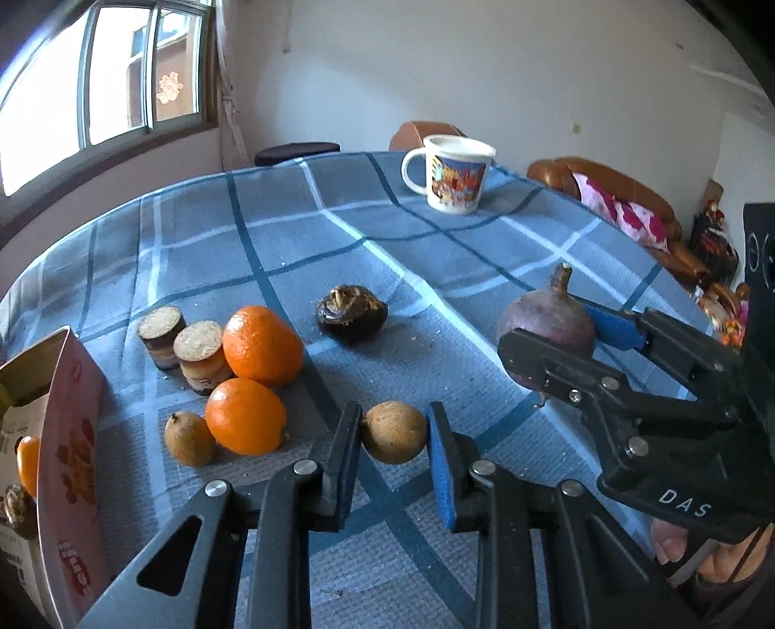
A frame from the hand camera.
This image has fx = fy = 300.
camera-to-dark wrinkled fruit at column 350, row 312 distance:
0.18m
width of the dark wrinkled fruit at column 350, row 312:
0.04m
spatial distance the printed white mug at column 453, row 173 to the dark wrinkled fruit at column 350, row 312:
0.27m
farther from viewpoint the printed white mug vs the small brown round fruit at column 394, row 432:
the printed white mug
